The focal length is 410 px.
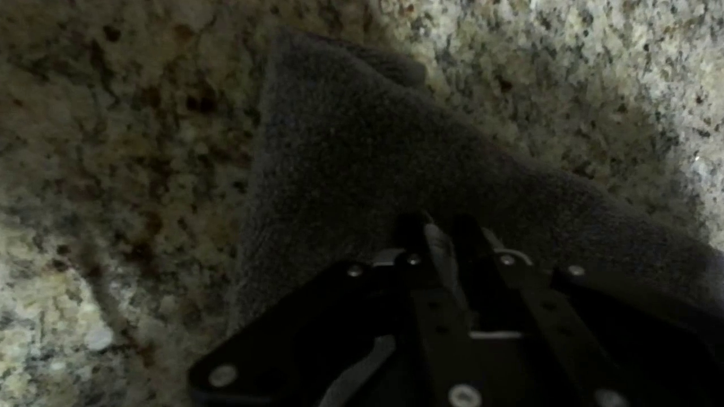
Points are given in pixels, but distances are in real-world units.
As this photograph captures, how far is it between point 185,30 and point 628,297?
164 mm

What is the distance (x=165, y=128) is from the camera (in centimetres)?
15.2

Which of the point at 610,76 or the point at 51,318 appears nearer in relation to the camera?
the point at 51,318

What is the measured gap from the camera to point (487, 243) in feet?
0.47

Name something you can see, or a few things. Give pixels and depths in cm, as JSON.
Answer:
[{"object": "speckled stone counter", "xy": [142, 170], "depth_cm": 15.1}]

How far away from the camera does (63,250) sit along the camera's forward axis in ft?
0.48

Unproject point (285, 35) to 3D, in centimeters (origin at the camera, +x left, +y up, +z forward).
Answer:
(2.9, 6.4, 15.6)

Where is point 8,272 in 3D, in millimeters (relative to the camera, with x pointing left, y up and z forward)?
(122, -23, 143)

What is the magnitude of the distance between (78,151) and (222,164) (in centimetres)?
4.7

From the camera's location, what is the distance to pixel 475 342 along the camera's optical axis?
9.4cm

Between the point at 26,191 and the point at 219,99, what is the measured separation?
72mm

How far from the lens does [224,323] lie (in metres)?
0.17

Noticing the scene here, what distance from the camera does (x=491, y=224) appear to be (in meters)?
0.19

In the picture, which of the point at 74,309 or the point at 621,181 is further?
the point at 621,181

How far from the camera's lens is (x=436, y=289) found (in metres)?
0.10

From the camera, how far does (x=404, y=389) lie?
81 millimetres

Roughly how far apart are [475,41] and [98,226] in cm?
16.8
